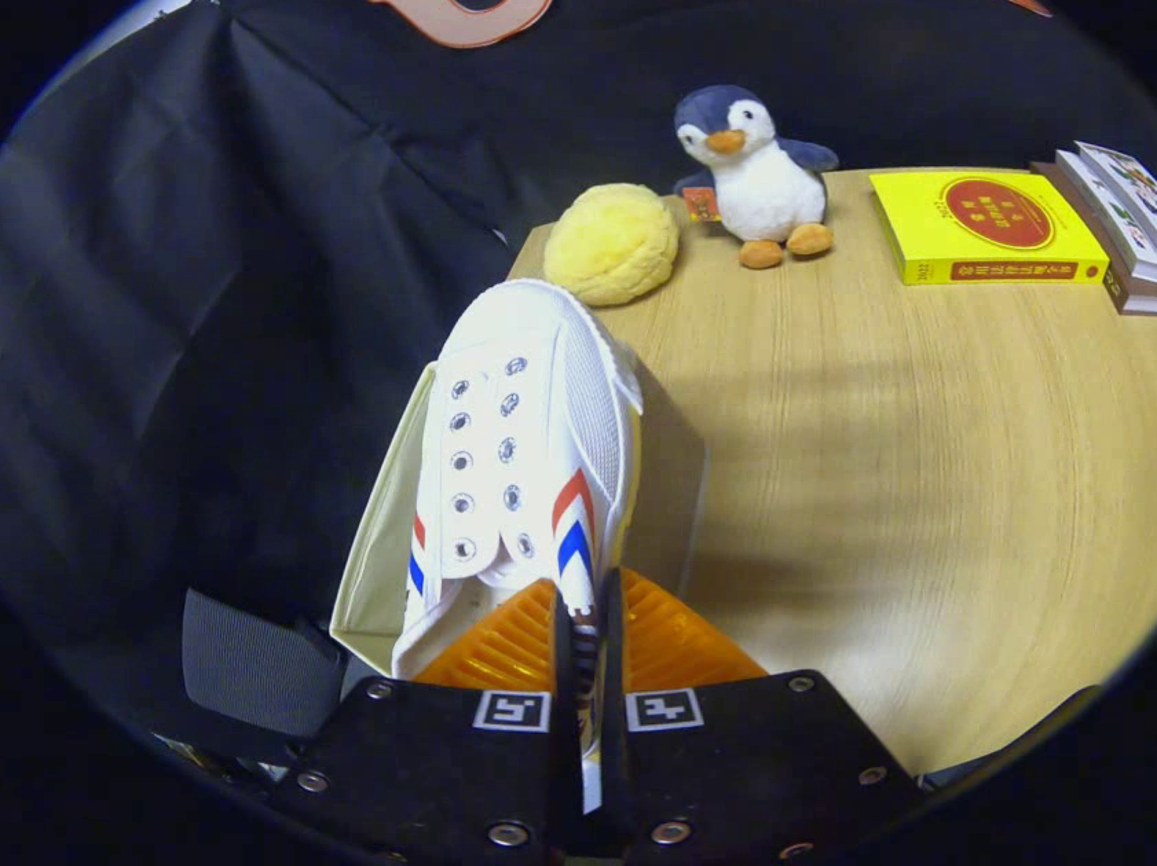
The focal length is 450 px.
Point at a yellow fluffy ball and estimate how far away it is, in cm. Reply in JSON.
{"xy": [611, 238], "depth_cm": 44.9}
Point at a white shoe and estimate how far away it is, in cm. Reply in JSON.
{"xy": [533, 414], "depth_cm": 15.4}
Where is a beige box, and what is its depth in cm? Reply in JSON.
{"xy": [673, 451], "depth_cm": 30.4}
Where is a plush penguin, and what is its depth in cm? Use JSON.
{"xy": [758, 173], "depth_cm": 38.4}
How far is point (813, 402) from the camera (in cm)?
35.4
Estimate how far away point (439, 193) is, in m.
0.856
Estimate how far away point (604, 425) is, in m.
0.147
